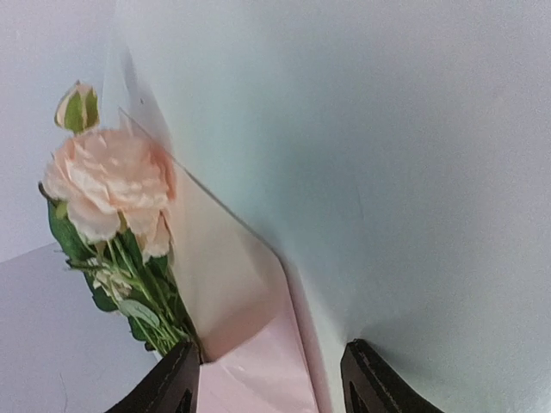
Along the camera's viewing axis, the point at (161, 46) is 0.138 m out.
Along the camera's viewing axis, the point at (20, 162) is 0.326 m out.
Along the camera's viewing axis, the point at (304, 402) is 0.133 m out.
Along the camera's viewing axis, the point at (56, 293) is 0.598 m out.
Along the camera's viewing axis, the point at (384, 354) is 0.085 m out.
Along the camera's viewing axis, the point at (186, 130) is 0.141 m out.
